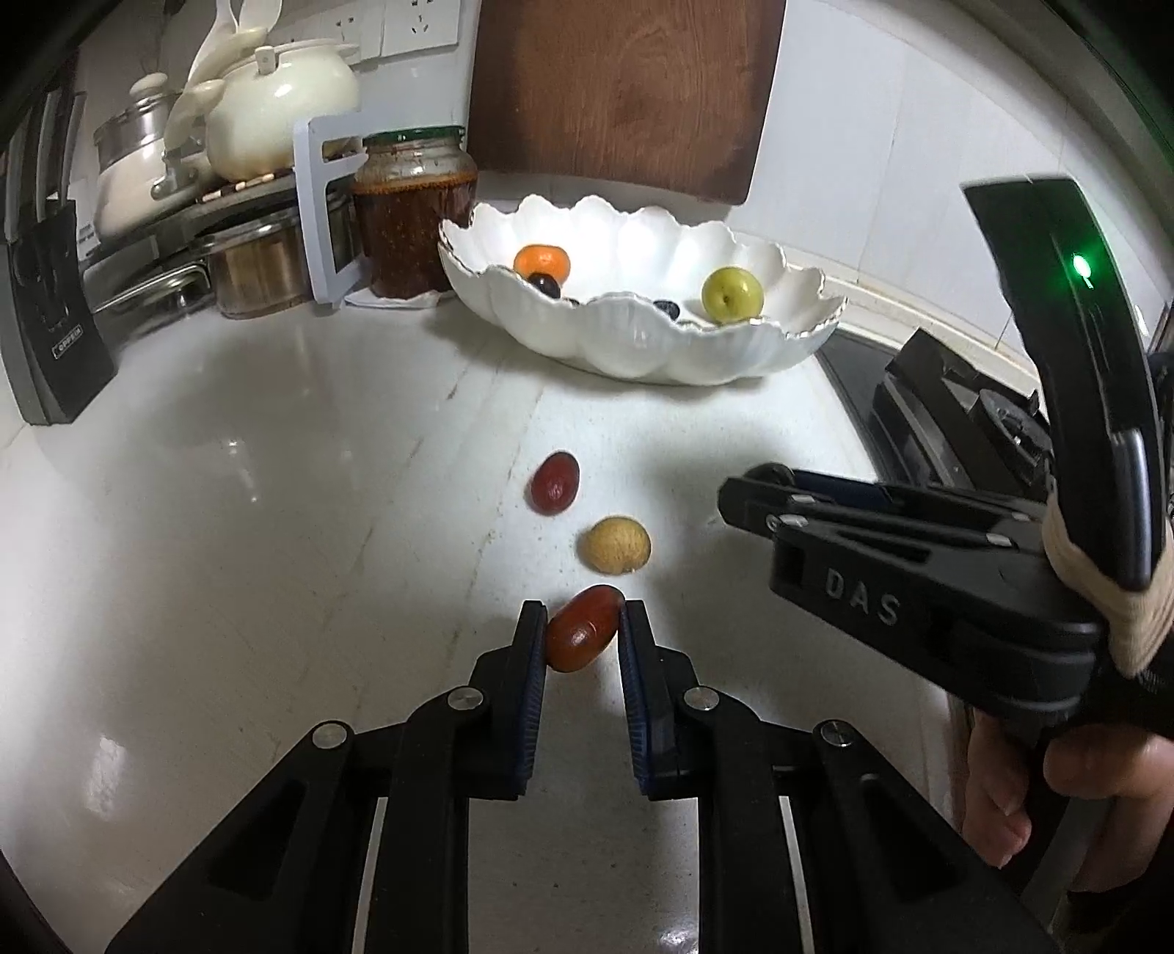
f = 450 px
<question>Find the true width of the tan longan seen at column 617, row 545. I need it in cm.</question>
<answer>2.7</answer>
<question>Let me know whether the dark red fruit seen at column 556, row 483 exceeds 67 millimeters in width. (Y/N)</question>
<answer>N</answer>
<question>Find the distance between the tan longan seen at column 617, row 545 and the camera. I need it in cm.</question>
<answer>15.9</answer>
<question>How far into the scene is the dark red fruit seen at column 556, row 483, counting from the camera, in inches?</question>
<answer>7.2</answer>
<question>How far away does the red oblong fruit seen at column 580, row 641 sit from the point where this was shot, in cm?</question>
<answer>11.4</answer>
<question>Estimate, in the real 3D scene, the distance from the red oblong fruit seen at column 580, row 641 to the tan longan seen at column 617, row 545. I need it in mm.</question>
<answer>51</answer>
